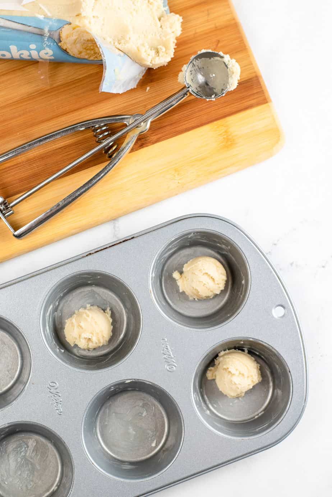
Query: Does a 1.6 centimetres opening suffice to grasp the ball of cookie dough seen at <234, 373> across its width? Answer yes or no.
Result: no
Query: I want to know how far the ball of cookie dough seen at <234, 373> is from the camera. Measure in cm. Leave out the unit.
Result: 43.9
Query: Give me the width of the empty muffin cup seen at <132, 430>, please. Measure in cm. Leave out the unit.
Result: 7.3
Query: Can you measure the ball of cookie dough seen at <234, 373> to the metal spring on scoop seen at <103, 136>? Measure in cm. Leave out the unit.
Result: 19.0
